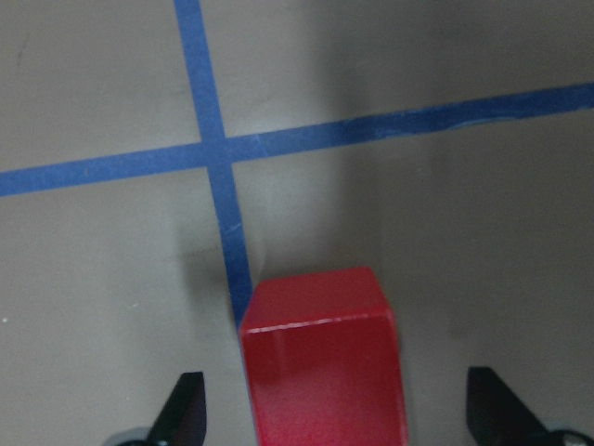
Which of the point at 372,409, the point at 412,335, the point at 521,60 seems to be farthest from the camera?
the point at 412,335

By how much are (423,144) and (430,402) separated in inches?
4.44

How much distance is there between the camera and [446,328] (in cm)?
18.4

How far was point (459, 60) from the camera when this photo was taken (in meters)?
0.165

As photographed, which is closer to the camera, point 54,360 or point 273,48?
point 273,48

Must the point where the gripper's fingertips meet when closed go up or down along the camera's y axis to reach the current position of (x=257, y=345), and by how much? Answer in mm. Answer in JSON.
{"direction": "up", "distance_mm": 20}

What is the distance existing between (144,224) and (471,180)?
0.442ft

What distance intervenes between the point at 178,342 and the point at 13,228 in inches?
3.32

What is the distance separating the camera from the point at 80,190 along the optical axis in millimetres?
177

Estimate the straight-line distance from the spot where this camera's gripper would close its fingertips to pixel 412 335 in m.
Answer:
0.045

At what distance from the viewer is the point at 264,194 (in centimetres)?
17.6

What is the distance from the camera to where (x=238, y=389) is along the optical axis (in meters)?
0.191

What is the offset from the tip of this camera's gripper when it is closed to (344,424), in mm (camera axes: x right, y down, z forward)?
(2, 6, -23)

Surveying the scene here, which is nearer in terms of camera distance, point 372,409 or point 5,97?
point 372,409

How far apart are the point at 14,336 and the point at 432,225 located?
187mm

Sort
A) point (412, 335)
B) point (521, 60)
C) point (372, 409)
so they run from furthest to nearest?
point (412, 335) > point (521, 60) > point (372, 409)

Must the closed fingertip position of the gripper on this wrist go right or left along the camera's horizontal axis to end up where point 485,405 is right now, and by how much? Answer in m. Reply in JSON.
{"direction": "right", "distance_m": 0.044}

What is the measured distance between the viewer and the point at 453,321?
18.4cm

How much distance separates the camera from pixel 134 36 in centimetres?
16.6

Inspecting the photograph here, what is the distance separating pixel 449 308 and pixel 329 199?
0.227 feet

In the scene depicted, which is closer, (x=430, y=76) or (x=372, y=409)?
(x=372, y=409)

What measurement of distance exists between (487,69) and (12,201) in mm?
199

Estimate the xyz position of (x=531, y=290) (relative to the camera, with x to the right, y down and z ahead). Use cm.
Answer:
(9.7, 2.8, 18.1)

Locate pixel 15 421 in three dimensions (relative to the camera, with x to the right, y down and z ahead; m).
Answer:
(-0.130, 0.090, 0.196)

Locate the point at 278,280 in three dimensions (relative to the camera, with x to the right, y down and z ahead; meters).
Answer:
(-0.009, 0.023, 0.180)

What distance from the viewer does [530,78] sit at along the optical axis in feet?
0.544

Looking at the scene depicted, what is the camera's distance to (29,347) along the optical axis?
0.622 ft
